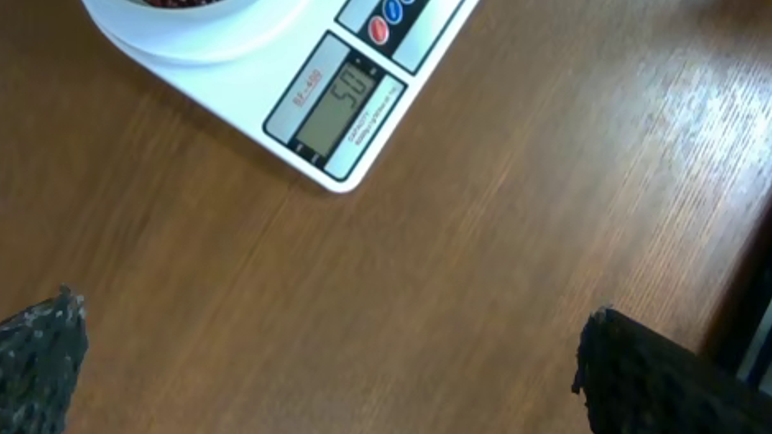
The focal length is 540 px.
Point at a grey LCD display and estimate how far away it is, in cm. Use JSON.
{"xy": [352, 86], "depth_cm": 30.1}
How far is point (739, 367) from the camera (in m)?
0.286
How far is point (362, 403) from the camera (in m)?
0.300
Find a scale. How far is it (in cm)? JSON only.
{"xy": [312, 76], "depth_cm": 29.9}
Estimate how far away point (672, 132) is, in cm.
31.7
